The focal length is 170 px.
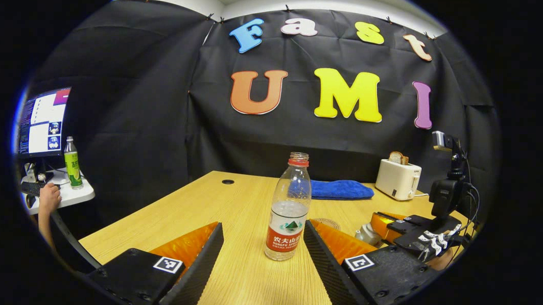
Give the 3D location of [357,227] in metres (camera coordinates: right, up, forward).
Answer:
(0.221, -0.212, 0.330)

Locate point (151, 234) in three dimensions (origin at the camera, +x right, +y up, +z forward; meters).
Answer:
(-0.244, -0.189, 0.227)

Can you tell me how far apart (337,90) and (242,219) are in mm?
722

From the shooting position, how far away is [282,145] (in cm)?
74.9

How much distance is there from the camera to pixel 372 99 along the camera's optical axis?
641 mm

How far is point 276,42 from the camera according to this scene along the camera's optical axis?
74.2 cm

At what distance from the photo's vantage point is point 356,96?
659 mm

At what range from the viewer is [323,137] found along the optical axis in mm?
706

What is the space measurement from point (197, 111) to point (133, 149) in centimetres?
41.7

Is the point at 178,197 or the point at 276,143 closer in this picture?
the point at 178,197

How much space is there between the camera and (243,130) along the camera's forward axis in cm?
77.4

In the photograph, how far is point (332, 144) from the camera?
2.290 ft

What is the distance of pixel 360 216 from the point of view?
390 mm

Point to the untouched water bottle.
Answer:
[289, 206]

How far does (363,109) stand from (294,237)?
2.309 ft

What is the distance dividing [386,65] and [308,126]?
2.083ft

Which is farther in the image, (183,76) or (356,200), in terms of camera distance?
(183,76)

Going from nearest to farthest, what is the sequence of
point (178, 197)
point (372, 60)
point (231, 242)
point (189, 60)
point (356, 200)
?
point (231, 242), point (178, 197), point (356, 200), point (372, 60), point (189, 60)
